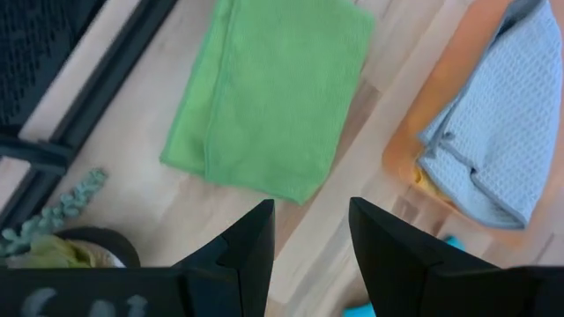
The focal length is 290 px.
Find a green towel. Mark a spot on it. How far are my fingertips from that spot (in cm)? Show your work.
Where the fingertips would meet: at (311, 211), depth ≈ 11.0 cm
Green towel: at (256, 132), depth ≈ 28.1 cm
Ahead = object depth - fingertip depth = 28.1 - 11.0 = 17.1 cm
Right of the fingertips ≈ -3.8 cm
Down from the fingertips ≈ -4.7 cm
Distance = √(ahead² + right² + down²) = √(17.1² + (-3.8)² + (-4.7)²) = 18.1 cm
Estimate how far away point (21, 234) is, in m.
0.238
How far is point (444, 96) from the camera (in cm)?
28.3
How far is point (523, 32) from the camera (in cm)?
26.7
